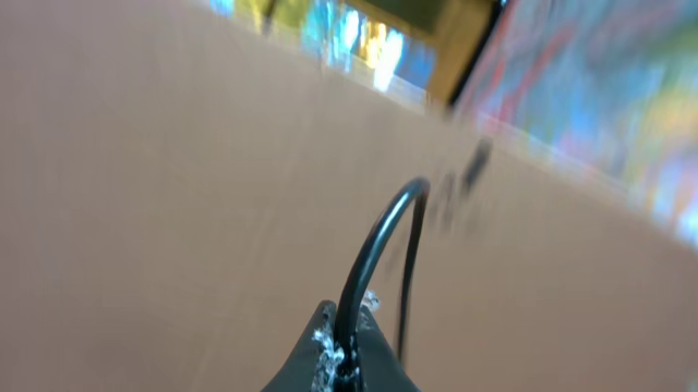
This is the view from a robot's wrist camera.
* **distance between the table near (164, 218) and the spot at (564, 235):** 31.0 cm
* **distance between the spot at (155, 249) and the spot at (317, 207):** 13.1 cm
* **distance between the spot at (299, 142) and the spot at (285, 288):** 11.3 cm
* **distance between the spot at (608, 134) and the spot at (562, 212):** 18.1 cm
* **viewer distance to the spot at (564, 235):** 27.5 cm
* **distant one of the spot at (608, 134), the table near (164, 218):** the spot at (608, 134)
* **the spot at (155, 249) distance from lens:** 27.3 cm
